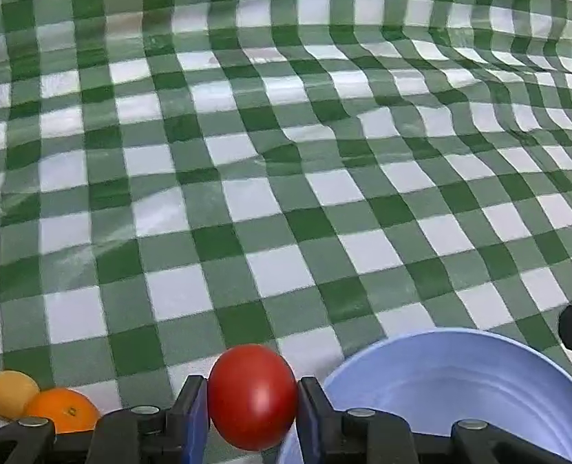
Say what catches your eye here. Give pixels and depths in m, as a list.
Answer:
- smaller yellow fruit (9, 394): 0.214 m
- green-and-white checked cloth (270, 116): 0.406 m
- light blue bowl (531, 391): 0.263 m
- red tomato (252, 406): 0.135 m

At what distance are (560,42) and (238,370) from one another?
0.660 m

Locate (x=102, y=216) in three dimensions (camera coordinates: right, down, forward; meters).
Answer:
(-0.118, -0.011, 0.315)

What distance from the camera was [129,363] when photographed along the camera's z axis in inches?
10.22

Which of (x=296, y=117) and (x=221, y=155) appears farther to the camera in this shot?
(x=296, y=117)

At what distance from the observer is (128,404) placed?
24.5 centimetres

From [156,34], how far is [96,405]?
13.31 inches

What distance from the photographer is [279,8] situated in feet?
1.534

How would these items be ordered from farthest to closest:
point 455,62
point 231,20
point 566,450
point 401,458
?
1. point 455,62
2. point 231,20
3. point 566,450
4. point 401,458

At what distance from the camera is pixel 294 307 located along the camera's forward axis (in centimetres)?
29.3

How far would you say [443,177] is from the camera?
1.269 feet

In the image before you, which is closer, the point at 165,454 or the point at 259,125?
the point at 165,454

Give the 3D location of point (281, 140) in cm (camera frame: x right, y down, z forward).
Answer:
(-0.3, -7.0, 38.8)

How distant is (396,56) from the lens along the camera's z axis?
1.616 feet

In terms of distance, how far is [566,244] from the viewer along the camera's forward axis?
1.201 ft

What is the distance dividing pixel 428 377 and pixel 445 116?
0.259 metres

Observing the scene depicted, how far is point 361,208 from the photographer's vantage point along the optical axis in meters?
0.352

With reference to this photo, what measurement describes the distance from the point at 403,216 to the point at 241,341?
0.150 m
